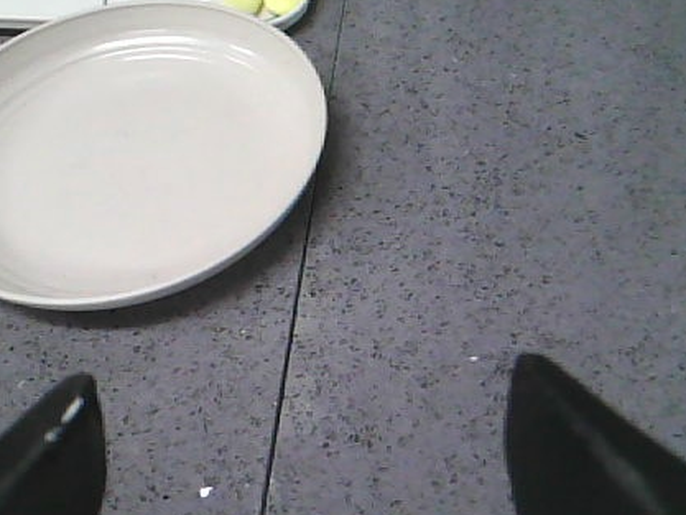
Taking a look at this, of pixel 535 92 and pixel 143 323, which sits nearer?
pixel 143 323

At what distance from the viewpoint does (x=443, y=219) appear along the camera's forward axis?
36.5cm

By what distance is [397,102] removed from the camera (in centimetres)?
41.3

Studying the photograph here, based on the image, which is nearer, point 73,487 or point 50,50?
point 73,487

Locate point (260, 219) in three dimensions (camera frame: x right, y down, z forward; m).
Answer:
(-0.036, -0.017, 0.353)

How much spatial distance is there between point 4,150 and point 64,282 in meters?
0.099

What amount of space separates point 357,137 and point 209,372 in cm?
14.4

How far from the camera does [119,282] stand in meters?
0.347

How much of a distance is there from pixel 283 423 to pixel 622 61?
0.849ft

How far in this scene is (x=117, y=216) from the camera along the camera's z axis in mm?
374

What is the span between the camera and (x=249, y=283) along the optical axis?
13.73 inches

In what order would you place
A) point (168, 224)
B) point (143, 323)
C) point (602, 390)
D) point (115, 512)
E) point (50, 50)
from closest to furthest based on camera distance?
1. point (115, 512)
2. point (602, 390)
3. point (143, 323)
4. point (168, 224)
5. point (50, 50)

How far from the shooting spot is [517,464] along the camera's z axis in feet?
0.374

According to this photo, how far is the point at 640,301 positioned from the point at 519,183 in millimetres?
76

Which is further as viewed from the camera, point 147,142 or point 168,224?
point 147,142

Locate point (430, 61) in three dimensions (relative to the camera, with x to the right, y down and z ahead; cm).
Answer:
(4.7, -10.5, 43.1)

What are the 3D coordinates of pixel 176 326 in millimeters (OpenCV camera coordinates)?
(-69, 29, 337)

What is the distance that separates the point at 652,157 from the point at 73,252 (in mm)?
268

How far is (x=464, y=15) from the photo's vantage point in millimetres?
453

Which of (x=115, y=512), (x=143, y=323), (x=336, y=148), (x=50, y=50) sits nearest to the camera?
(x=115, y=512)

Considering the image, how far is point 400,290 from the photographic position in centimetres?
34.2

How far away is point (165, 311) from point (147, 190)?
71 mm

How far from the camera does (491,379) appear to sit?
316 mm
